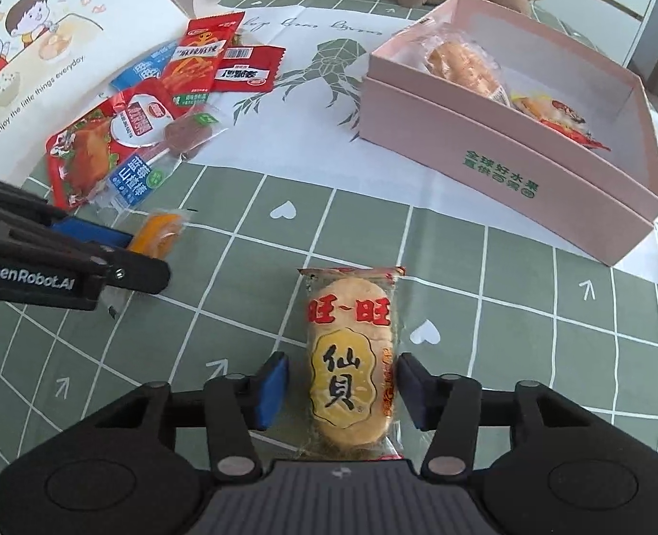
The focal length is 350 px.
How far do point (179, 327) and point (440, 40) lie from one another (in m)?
0.236

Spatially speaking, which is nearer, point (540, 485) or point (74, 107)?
point (540, 485)

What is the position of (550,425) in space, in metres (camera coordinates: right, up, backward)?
(0.054, -0.039, -0.070)

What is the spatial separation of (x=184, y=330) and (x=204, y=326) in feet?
0.037

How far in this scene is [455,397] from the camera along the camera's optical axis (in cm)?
8.0

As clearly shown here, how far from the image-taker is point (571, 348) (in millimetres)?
161

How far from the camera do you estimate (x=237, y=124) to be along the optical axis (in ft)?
0.823

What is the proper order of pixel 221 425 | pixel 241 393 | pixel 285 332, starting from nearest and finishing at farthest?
pixel 221 425 → pixel 241 393 → pixel 285 332

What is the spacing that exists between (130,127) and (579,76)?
0.398 m

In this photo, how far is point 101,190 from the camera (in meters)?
0.227

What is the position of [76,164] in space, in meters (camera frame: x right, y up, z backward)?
(-0.205, 0.085, -0.229)

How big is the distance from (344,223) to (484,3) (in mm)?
265

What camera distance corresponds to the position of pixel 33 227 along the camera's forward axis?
9.6cm

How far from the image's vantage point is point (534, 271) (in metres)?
0.184

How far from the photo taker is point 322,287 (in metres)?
0.140

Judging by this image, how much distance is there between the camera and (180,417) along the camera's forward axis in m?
0.083

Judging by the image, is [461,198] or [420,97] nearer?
[420,97]

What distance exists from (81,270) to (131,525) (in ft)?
0.337

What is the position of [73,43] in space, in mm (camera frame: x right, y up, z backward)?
(-259, 226, -237)

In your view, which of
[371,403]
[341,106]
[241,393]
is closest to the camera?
[241,393]

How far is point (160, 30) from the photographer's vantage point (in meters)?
0.291

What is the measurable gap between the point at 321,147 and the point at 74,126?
228mm

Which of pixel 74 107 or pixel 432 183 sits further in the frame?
pixel 74 107
